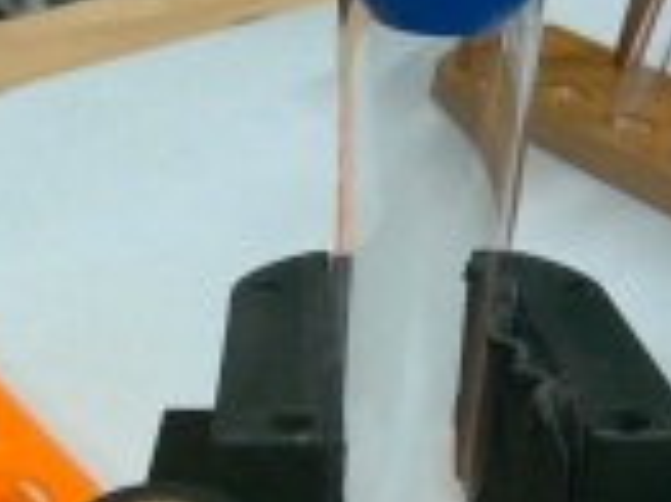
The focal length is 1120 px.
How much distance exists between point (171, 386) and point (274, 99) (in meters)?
0.166

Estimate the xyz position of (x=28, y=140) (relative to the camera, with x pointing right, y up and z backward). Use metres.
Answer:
(-0.108, 0.038, -0.388)

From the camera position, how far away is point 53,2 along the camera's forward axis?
1.986 m

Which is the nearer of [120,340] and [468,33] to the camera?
[468,33]

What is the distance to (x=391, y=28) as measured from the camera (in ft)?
0.217

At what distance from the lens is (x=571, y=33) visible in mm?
465

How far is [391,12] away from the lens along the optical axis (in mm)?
65

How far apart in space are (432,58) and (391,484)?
0.111ft

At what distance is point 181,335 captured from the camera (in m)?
0.309

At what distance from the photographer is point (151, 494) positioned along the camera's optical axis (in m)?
0.073

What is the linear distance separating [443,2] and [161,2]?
0.498 m

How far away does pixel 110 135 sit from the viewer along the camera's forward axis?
39.5cm

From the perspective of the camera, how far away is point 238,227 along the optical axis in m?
0.357

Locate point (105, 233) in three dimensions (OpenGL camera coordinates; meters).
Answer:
(-0.072, 0.005, -0.346)

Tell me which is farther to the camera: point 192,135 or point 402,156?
point 192,135

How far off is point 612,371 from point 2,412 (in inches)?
6.10

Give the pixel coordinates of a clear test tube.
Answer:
[422,212]

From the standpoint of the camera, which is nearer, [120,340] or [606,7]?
[120,340]
